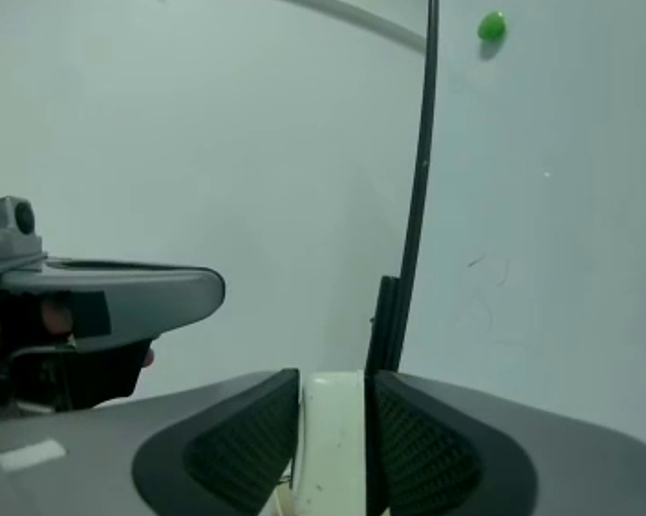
So how far away from us is point column 110, row 172 in this picture, in centimetres? A rough figure will do.
70

The green magnet at column 491, row 30 closer than point column 172, row 94?
Yes

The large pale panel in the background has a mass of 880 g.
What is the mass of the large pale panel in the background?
The large pale panel has a mass of 880 g.

Find the distance between point column 500, row 57 and the camera. Measure in centimetres. A rough figure will do.
16

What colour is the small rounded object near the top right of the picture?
The small rounded object is bright green.

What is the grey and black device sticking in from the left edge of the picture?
Part of another gripper

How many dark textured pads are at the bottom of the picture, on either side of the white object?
Two pads

Are the camera and point column 154, row 125 separated by more than 200 cm?
No

